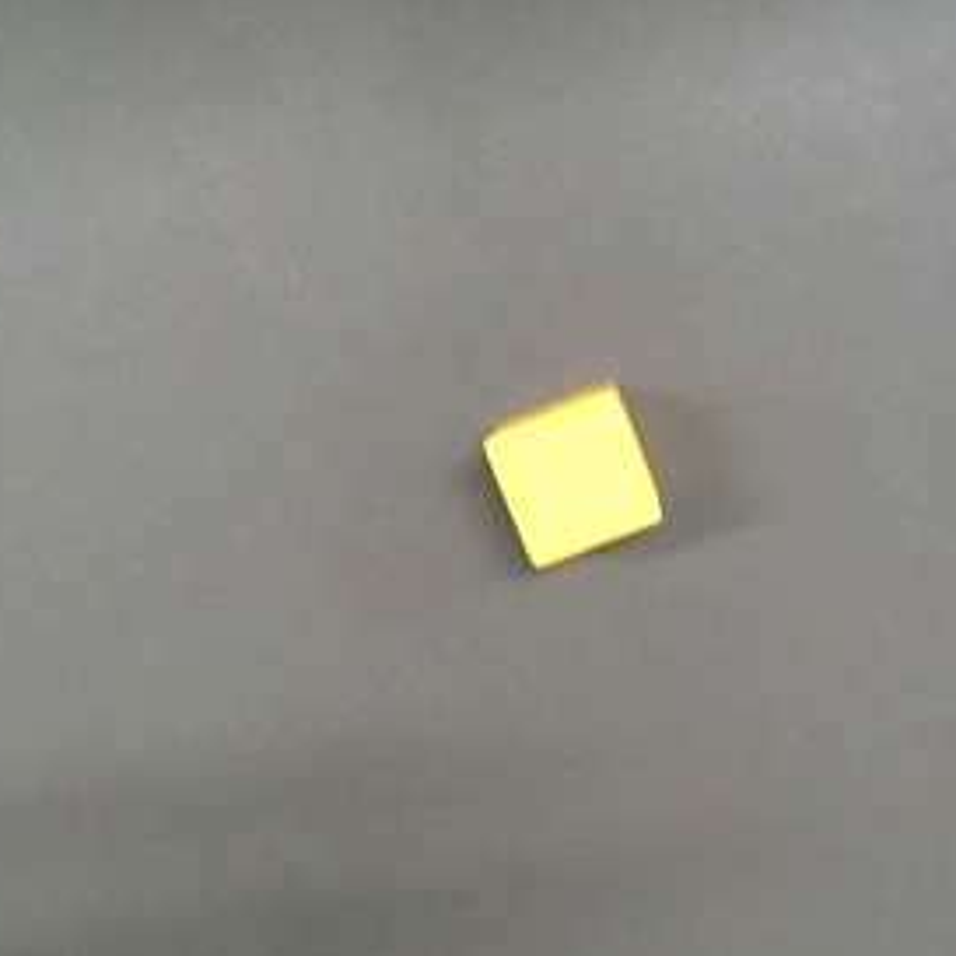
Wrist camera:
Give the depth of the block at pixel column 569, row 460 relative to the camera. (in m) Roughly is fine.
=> 0.49
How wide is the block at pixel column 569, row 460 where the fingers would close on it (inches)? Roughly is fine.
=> 2
